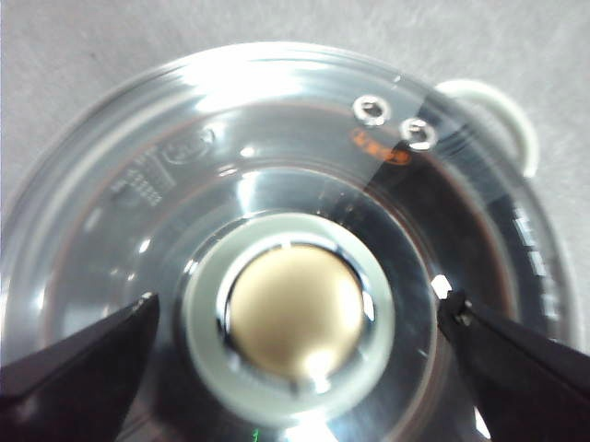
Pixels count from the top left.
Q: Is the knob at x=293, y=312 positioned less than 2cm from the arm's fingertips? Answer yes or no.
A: Yes.
